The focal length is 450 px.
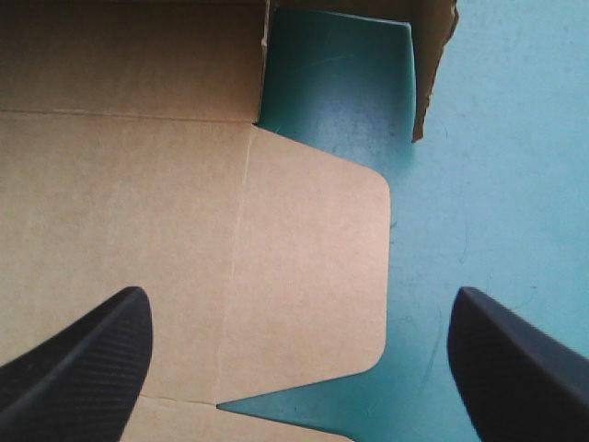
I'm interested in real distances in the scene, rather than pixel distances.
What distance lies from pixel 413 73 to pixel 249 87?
0.116 m

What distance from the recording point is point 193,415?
0.271m

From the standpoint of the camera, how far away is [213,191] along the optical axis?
31.0 cm

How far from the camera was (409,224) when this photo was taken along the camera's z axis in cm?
29.1

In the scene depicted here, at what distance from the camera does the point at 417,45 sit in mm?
309

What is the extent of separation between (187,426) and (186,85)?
22.8cm

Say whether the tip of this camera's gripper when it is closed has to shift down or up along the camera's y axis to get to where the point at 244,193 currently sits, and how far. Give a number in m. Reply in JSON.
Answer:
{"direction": "up", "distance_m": 0.036}

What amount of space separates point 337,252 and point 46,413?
0.741 ft

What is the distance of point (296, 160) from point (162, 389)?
16.6cm

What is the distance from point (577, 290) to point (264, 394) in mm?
194

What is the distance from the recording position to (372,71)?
1.062 feet

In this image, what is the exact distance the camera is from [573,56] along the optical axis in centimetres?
31.0

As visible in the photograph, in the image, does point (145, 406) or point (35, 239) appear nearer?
point (145, 406)

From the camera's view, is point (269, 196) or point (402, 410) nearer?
point (402, 410)

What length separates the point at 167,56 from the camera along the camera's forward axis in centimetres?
34.4

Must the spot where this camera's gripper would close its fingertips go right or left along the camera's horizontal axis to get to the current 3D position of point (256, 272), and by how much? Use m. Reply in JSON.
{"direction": "left", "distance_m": 0.025}

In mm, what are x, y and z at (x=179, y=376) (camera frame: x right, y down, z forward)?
(-70, 107, 278)

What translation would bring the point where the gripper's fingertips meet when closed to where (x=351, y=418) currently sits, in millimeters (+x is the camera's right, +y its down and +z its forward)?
(32, 93, 140)

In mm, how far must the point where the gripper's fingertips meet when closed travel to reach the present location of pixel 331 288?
165

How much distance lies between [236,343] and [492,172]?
19.5 centimetres

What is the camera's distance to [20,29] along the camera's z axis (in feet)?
1.198

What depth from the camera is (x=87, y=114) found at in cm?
33.8

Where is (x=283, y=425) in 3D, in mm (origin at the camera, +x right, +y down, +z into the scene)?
(-6, 131, 265)

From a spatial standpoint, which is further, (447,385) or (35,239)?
(35,239)

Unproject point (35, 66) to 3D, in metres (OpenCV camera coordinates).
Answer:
(-0.199, -0.102, 0.354)
